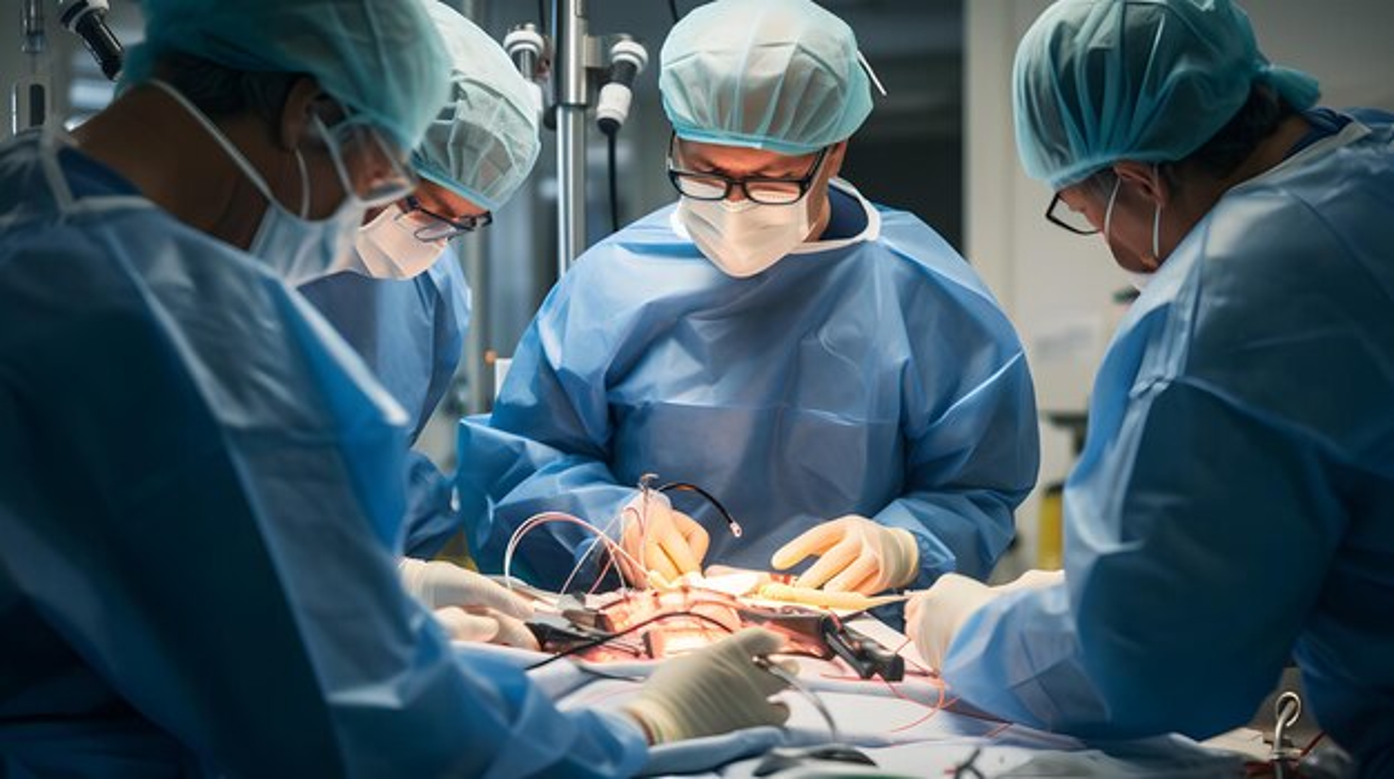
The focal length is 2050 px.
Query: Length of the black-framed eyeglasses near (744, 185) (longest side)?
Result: 15 cm.
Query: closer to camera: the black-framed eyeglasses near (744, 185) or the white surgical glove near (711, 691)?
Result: The white surgical glove.
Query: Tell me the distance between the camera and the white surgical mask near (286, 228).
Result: 150 cm.
